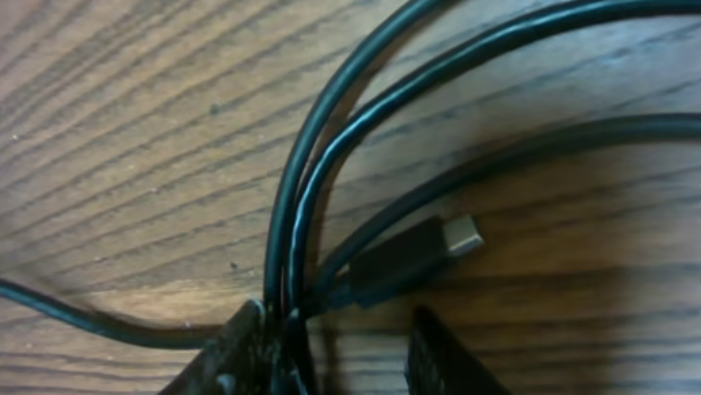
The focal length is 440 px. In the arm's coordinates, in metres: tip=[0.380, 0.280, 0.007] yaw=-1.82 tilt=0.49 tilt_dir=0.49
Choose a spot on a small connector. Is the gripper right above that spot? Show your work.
Small connector: pixel (416, 254)
Spot straight below the gripper: (360, 312)
Gap right in the picture: about 0.014 m
Gap up in the picture: about 0.017 m
Picture right, in the arm's axes = (cos(yaw), sin(yaw)) = (cos(-1.82), sin(-1.82)) = (-0.247, -0.969)
Picture up, in the arm's axes = (-sin(yaw), cos(yaw)) = (0.969, -0.247)
Move = gap right * picture right + gap up * picture up = 0.014 * (-0.247, -0.969) + 0.017 * (0.969, -0.247) = (0.013, -0.018) m
Goal = tip + move = (0.380, 0.280) + (0.013, -0.018) = (0.393, 0.262) m
Length of the move = sqrt(0.013^2 + (-0.018)^2) = 0.022 m
Lined up (within 0.02 m)? 0.022 >= 0.02, so no
